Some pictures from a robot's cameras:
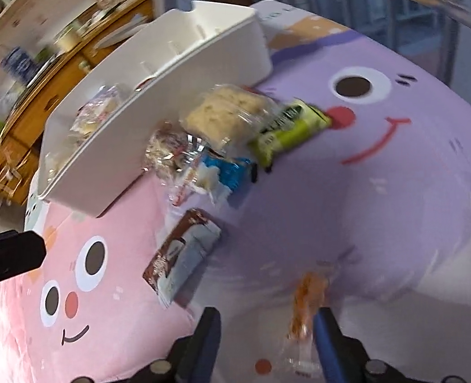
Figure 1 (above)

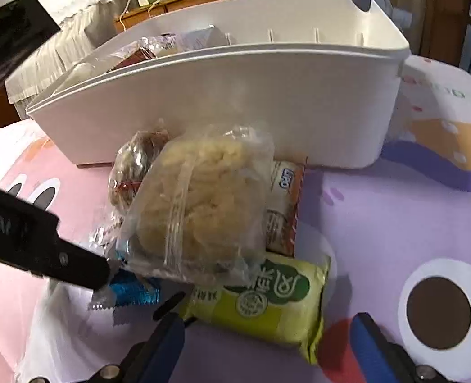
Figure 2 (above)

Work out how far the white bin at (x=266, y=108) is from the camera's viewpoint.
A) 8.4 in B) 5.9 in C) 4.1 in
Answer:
B) 5.9 in
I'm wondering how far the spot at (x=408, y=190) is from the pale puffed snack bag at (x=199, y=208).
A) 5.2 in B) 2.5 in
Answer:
A) 5.2 in
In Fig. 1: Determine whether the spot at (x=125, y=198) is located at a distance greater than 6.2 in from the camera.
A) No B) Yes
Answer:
B) Yes
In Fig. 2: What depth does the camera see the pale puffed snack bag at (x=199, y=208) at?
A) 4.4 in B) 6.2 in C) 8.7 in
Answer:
A) 4.4 in
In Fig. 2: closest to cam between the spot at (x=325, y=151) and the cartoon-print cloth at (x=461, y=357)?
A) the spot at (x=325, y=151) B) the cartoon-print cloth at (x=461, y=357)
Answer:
B) the cartoon-print cloth at (x=461, y=357)
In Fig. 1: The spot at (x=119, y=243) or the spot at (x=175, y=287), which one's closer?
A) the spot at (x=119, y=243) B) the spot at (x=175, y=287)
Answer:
B) the spot at (x=175, y=287)
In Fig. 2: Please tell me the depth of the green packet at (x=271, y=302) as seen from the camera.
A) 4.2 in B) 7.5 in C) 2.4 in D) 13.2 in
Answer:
A) 4.2 in
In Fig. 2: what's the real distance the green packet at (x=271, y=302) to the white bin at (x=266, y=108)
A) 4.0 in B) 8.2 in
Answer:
A) 4.0 in
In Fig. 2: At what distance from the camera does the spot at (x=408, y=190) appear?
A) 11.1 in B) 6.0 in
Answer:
B) 6.0 in
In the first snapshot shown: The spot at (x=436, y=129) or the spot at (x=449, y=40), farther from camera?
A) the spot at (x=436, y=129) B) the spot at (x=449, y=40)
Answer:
B) the spot at (x=449, y=40)
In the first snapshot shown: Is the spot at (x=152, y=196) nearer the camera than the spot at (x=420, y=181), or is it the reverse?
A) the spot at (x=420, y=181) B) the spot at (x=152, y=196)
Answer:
A) the spot at (x=420, y=181)
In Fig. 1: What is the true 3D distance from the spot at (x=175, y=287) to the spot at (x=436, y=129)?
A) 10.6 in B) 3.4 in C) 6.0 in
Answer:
A) 10.6 in
